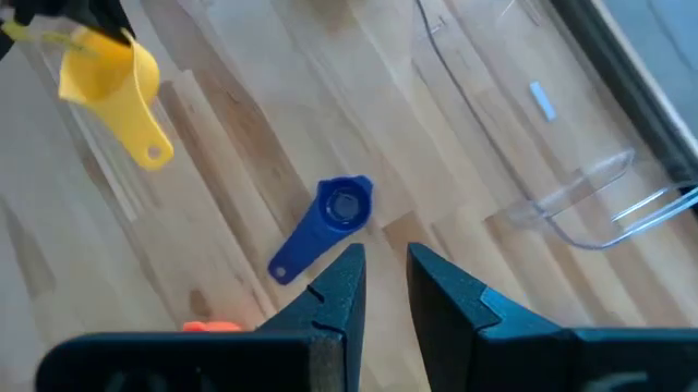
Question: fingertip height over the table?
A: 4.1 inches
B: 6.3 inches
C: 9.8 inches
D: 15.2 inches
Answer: C

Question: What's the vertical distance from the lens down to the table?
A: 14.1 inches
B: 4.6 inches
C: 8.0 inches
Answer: A

